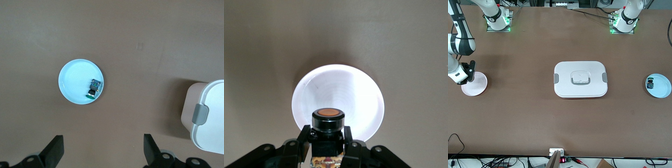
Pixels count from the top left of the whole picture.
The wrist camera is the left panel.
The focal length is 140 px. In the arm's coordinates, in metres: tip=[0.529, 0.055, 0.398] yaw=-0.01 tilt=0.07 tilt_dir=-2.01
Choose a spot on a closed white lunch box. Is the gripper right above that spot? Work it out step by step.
Closed white lunch box: pixel (210, 119)
Going straight down, the gripper lands at: (113, 85)
Gap right in the image ~ 0.305 m
Gap up in the image ~ -0.086 m
Image right, in the arm's axes = (cos(yaw), sin(yaw)) = (cos(-0.01), sin(-0.01)) = (1.000, -0.010)
Image up, in the arm's axes = (-sin(yaw), cos(yaw)) = (0.010, 1.000)
Move = gap right * image right + gap up * image up = 0.305 * (1.000, -0.010) + (-0.086) * (0.010, 1.000) = (0.304, -0.089) m
Target = tip + move = (0.529, 0.055) + (0.304, -0.089) = (0.833, -0.034) m
Length of the move = sqrt(0.304**2 + (-0.089)**2) = 0.317 m
Lined up (within 0.02 m)? 0.317 >= 0.02, so no
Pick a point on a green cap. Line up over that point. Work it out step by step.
Green cap: pixel (94, 88)
Going straight down, the gripper lands at: (113, 85)
Gap right in the image ~ -0.075 m
Gap up in the image ~ -0.006 m
Image right, in the arm's axes = (cos(yaw), sin(yaw)) = (cos(-0.01), sin(-0.01)) = (1.000, -0.010)
Image up, in the arm's axes = (-sin(yaw), cos(yaw)) = (0.010, 1.000)
Move = gap right * image right + gap up * image up = -0.075 * (1.000, -0.010) + (-0.006) * (0.010, 1.000) = (-0.075, -0.005) m
Target = tip + move = (0.529, 0.055) + (-0.075, -0.005) = (0.454, 0.050) m
Length of the move = sqrt((-0.075)**2 + (-0.005)**2) = 0.075 m
Lined up to begin with (within 0.02 m)? 0.075 >= 0.02, so no
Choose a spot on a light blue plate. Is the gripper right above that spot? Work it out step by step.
Light blue plate: pixel (73, 78)
Going straight down, the gripper lands at: (113, 85)
Gap right in the image ~ -0.163 m
Gap up in the image ~ 0.031 m
Image right, in the arm's axes = (cos(yaw), sin(yaw)) = (cos(-0.01), sin(-0.01)) = (1.000, -0.010)
Image up, in the arm's axes = (-sin(yaw), cos(yaw)) = (0.010, 1.000)
Move = gap right * image right + gap up * image up = -0.163 * (1.000, -0.010) + 0.031 * (0.010, 1.000) = (-0.163, 0.033) m
Target = tip + move = (0.529, 0.055) + (-0.163, 0.033) = (0.366, 0.088) m
Length of the move = sqrt((-0.163)**2 + 0.033**2) = 0.166 m
Lined up (within 0.02 m)? 0.166 >= 0.02, so no
